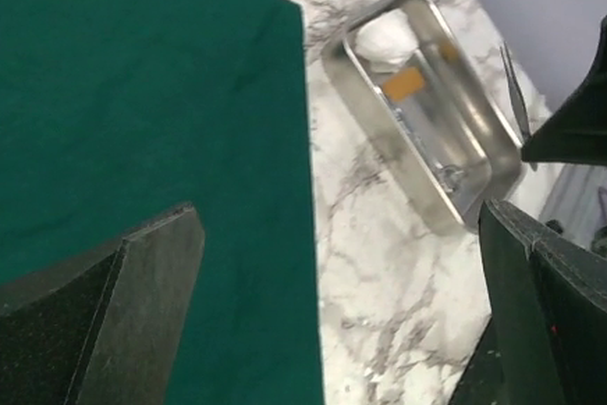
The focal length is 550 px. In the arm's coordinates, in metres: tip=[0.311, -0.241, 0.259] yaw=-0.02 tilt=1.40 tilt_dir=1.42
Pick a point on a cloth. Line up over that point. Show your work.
Cloth: at (105, 82)
Where the gripper would land: (96, 327)
Error right in the image: about -0.029 m
Error up in the image: about 0.155 m
Image right, in the arm's axes = (cos(yaw), sin(yaw)) = (cos(-0.02), sin(-0.02)) = (1.000, -0.020)
Image up, in the arm's axes = (-sin(yaw), cos(yaw)) = (0.020, 1.000)
Move = error right * image right + error up * image up = -0.029 * (1.000, -0.020) + 0.155 * (0.020, 1.000) = (-0.026, 0.156) m
Goal = tip + move = (0.311, -0.241) + (-0.026, 0.156) = (0.285, -0.085) m
Length of the move = sqrt((-0.026)^2 + 0.156^2) = 0.158 m
Lined up already (within 0.02 m)? 0.158 >= 0.02, so no
